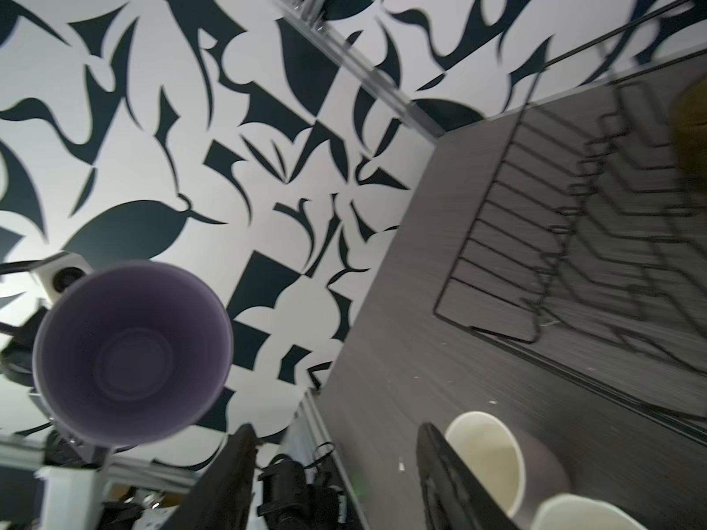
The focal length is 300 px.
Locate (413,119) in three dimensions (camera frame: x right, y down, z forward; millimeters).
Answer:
(153, -354, 785)

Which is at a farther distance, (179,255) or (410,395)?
(179,255)

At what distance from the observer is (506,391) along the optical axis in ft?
1.258

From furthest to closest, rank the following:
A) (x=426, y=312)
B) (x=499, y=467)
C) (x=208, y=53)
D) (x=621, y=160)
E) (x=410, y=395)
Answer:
(x=208, y=53) → (x=426, y=312) → (x=410, y=395) → (x=621, y=160) → (x=499, y=467)

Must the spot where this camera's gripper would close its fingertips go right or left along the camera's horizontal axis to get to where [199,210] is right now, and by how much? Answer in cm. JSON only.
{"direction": "left", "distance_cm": 33.6}

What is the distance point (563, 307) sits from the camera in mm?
368

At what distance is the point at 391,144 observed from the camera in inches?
31.44

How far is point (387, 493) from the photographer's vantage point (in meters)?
0.463

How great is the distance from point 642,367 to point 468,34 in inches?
20.64

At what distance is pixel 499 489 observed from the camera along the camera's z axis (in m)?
0.309

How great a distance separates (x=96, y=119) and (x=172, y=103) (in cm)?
13.8

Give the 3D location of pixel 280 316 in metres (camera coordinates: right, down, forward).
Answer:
(-0.190, 0.123, 0.752)

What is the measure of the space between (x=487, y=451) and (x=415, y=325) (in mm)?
261

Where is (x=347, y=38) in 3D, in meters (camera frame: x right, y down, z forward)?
(-0.015, -0.475, 0.668)

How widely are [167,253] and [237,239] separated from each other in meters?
0.149

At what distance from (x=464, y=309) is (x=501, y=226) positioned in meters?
0.141

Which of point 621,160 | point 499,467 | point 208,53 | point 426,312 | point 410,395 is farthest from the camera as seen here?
point 208,53

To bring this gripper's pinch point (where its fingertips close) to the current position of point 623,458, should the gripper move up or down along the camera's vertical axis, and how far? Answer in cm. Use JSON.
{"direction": "down", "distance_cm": 11.0}

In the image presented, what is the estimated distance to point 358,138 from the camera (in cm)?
76.1

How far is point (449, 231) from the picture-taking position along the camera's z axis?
0.601 meters

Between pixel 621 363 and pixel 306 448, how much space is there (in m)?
0.630

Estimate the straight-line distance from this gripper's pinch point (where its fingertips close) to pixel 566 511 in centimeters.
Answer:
22.0

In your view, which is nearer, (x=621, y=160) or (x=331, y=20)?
(x=621, y=160)

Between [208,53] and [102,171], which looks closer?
[102,171]

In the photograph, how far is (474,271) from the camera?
1.660 ft

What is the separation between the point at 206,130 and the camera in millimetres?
623

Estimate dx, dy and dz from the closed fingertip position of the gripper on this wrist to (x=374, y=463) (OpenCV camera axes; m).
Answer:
(0.040, 0.269, 0.415)
